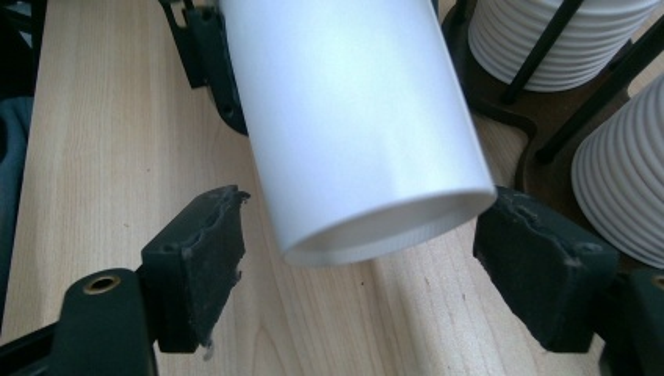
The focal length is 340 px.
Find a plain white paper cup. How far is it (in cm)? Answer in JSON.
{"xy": [375, 173], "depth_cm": 7.2}
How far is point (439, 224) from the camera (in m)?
0.09
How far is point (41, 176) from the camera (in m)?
0.20
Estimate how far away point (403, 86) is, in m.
0.08
